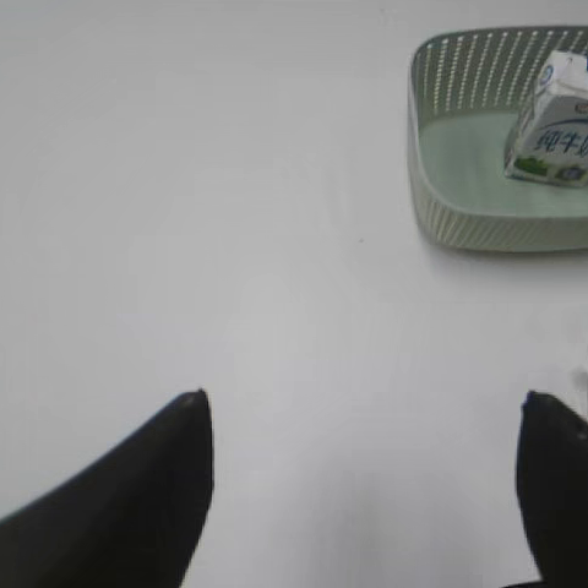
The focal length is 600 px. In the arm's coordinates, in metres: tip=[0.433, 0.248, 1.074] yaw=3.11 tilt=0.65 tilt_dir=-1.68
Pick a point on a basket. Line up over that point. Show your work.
Basket: pixel (546, 227)
Going straight down, the gripper lands at: (328, 453)
Offset right in the image ≈ 0.140 m
Offset up in the image ≈ 0.148 m
Image right, in the arm's axes = (cos(yaw), sin(yaw)) = (cos(3.11), sin(3.11)) = (-1.000, 0.032)
Image up, in the arm's axes = (-sin(yaw), cos(yaw)) = (-0.032, -1.000)
Move = offset right × image right + offset up × image up = 0.140 × (-1.000, 0.032) + 0.148 × (-0.032, -1.000) = (-0.145, -0.144) m
Goal = tip + move = (0.433, 0.248) + (-0.145, -0.144) = (0.288, 0.104) m
Length of the move = √((-0.145)² + (-0.144)²) = 0.204 m
Lined up before moving (within 0.02 m)? 0.204 ≥ 0.02, so no
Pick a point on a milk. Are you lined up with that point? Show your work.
Milk: pixel (570, 120)
Going straight down, the gripper lands at: (328, 453)
Offset right in the image ≈ 0.159 m
Offset up in the image ≈ 0.223 m
Image right, in the arm's axes = (cos(yaw), sin(yaw)) = (cos(3.11), sin(3.11)) = (-1.000, 0.032)
Image up, in the arm's axes = (-sin(yaw), cos(yaw)) = (-0.032, -1.000)
Move = offset right × image right + offset up × image up = 0.159 × (-1.000, 0.032) + 0.223 × (-0.032, -1.000) = (-0.166, -0.218) m
Goal = tip + move = (0.433, 0.248) + (-0.166, -0.218) = (0.267, 0.030) m
Length of the move = √((-0.166)² + (-0.218)²) = 0.274 m
Lined up (within 0.02 m)? 0.274 ≥ 0.02, so no
